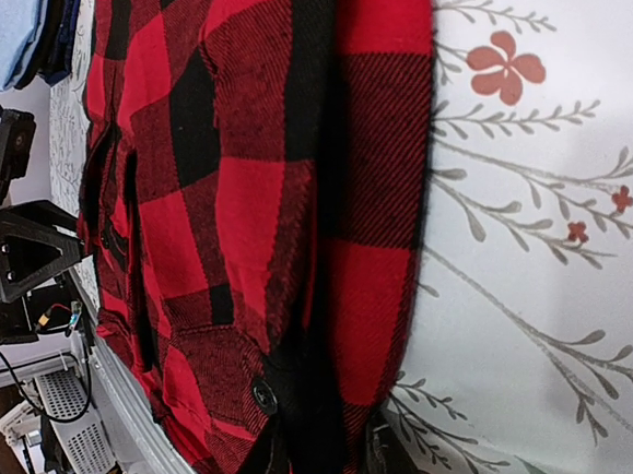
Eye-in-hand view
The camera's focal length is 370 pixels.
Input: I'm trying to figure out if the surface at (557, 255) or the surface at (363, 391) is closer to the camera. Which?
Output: the surface at (557, 255)
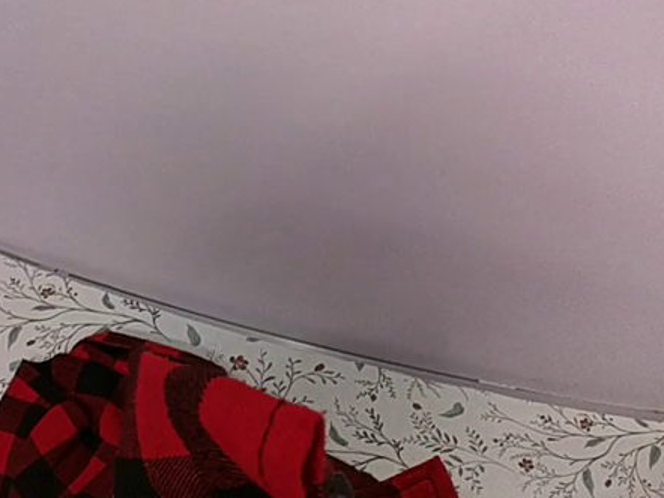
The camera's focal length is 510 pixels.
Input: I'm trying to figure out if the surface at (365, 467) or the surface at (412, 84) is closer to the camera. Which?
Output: the surface at (412, 84)
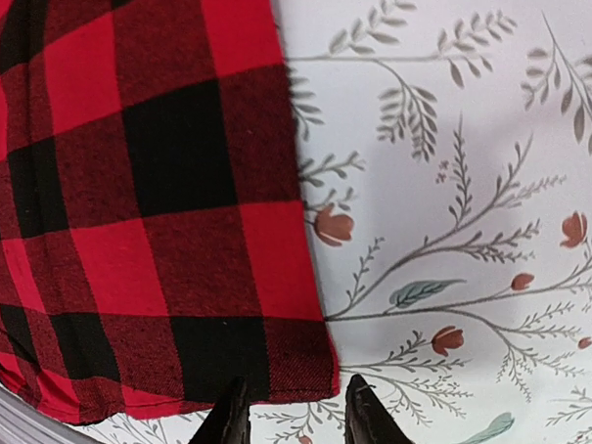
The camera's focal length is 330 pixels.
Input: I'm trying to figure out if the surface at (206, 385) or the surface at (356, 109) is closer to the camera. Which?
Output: the surface at (356, 109)
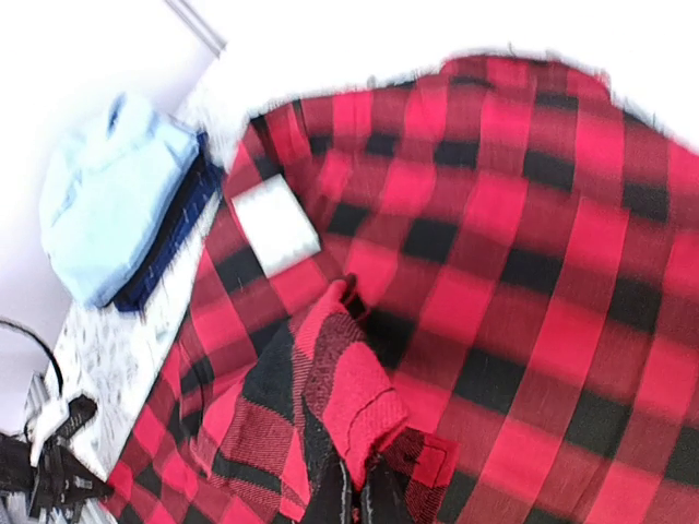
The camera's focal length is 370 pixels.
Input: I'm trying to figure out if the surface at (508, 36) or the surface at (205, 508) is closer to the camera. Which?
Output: the surface at (205, 508)
